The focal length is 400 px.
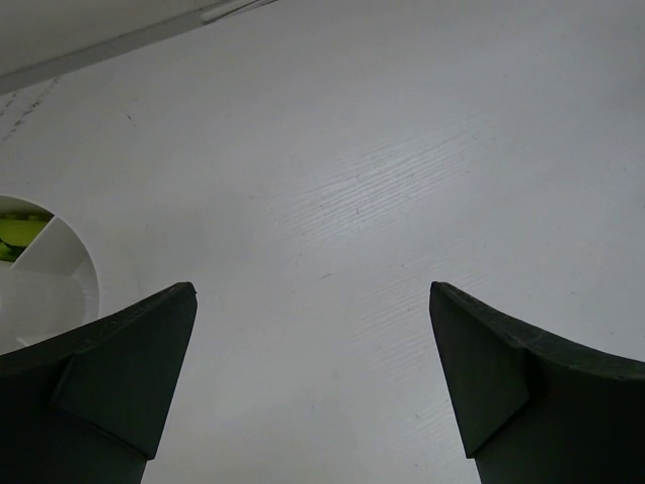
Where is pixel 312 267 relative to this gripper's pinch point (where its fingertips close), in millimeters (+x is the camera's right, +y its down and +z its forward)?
(-5, 2, 209)

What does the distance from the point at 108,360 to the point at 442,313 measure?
10.0 centimetres

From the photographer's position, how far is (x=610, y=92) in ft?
1.367

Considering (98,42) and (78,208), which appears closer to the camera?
(78,208)

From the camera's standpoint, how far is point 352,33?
1.306 ft

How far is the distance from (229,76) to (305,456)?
354 millimetres

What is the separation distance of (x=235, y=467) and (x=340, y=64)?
38.3cm

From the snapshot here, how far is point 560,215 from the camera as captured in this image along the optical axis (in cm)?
38.9

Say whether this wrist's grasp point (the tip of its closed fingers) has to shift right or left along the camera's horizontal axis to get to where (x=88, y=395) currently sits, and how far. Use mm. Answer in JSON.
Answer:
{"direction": "left", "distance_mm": 45}

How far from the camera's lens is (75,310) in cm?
32.0

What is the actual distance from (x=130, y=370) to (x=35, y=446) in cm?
3.3

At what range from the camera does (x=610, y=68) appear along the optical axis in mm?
421

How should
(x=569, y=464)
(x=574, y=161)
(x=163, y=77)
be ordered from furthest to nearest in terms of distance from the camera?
(x=574, y=161) > (x=163, y=77) > (x=569, y=464)

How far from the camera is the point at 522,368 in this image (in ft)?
0.263

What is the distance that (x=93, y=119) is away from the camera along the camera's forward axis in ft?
1.180

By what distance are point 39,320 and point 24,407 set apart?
9.68 inches

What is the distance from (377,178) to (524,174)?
0.151m

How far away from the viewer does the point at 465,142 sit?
391mm

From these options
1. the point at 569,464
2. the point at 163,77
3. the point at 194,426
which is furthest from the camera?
the point at 163,77

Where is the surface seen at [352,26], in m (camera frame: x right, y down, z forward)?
(0.027, -0.225, 0.399)

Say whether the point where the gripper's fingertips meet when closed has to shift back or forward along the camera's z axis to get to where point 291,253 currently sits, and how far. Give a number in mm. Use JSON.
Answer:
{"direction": "forward", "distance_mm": 209}

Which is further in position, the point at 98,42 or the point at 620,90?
the point at 620,90

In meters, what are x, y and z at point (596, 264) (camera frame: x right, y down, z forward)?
(0.267, 0.017, 0.386)

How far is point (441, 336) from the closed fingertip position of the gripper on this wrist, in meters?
0.050

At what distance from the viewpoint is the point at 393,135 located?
0.385 meters

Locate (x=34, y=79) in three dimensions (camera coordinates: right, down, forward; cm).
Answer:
(-27.7, -16.1, 37.2)
